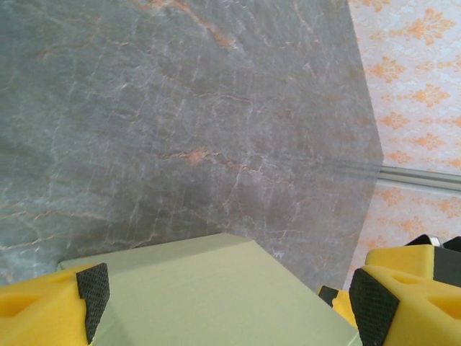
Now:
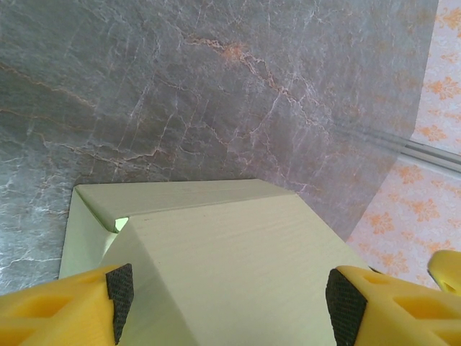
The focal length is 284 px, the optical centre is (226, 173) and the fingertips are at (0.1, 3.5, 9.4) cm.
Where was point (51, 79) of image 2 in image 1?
[79, 210]
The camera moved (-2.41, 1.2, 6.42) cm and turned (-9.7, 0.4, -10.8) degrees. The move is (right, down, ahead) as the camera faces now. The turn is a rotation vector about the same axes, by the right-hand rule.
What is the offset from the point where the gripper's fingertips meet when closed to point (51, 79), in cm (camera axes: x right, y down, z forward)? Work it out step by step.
Match in image 1: (79, 210)
Lens distortion: small
Without the rotation = (79, 210) rotated by (9.7, -0.4, 10.8) degrees = (77, 134)
Parallax in y = 134 - 79 = 55 px
Pixels from centre = 134 - 173 = -39 px
Depth = (focal length · move down - pixels from centre · move ahead) / parallax = (284 · 1.2 - (-39) · 6.42) / 55 = (340.8 - (-250.38)) / 55 = 591.18 / 55 = 10.7 cm
Right of the camera = (x - centre x) · depth / focal length = (51 - 226) · 10.7 / 284 = -6.6 cm
Down from the camera = (y - centre y) · depth / focal length = (79 - 173) · 10.7 / 284 = -3.5 cm
Offset = (right, down, depth) - fingertips = (-6.6, -3.5, 10.7) - (0.1, 3.5, 9.4) = (-6.7, -7.0, 1.3) cm
Between the fingers? no
